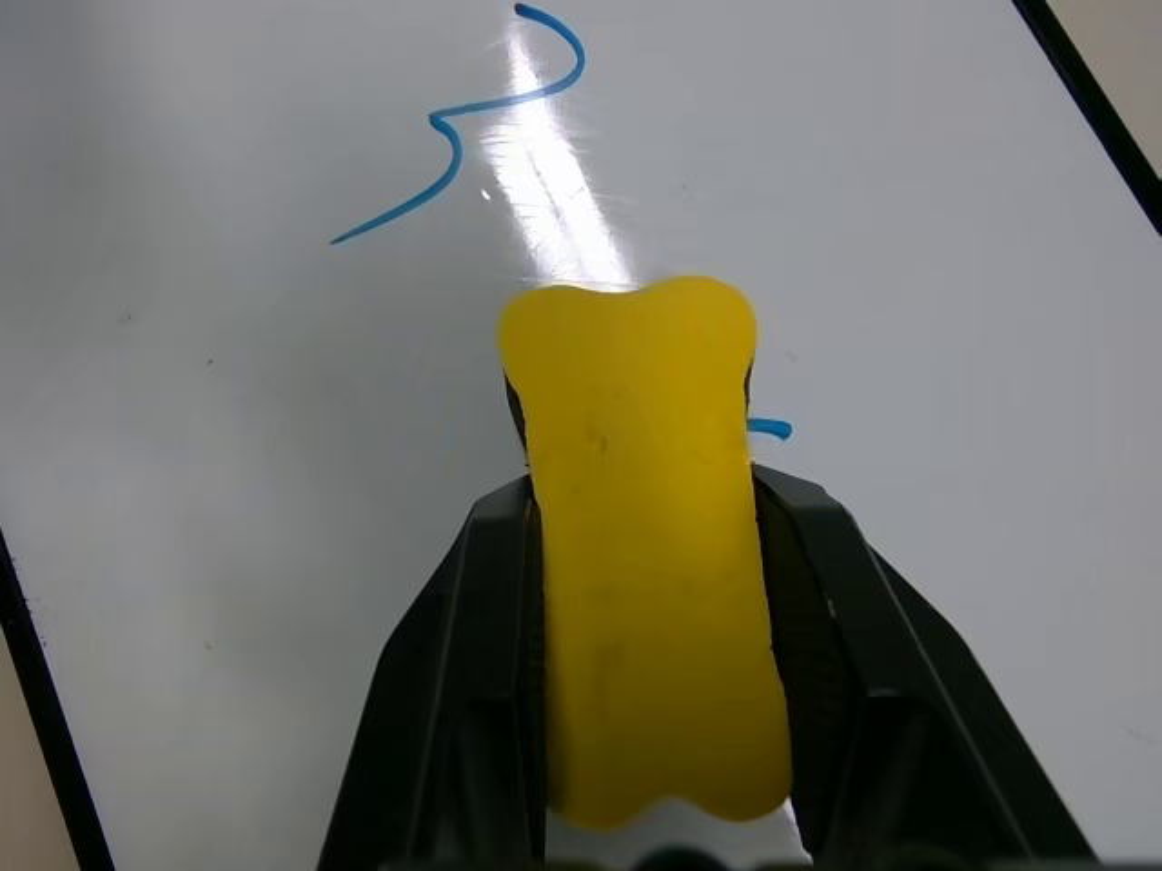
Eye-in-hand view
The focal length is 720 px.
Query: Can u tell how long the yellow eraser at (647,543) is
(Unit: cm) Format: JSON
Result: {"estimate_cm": 5.9}
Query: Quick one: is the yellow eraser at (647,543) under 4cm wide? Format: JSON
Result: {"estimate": true}
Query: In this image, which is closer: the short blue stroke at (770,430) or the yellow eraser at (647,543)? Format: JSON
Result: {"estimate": "yellow eraser"}
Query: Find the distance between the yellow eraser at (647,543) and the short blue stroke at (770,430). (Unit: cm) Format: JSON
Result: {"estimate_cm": 5.4}
